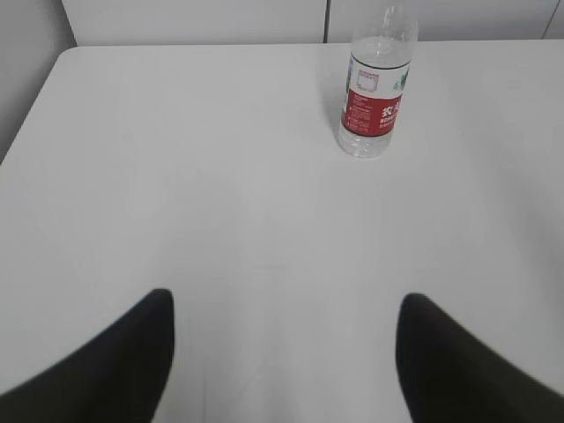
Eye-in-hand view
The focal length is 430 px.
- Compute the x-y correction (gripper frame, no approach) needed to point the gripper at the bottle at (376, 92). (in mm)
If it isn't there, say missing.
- 91 mm to the right; 16 mm up.
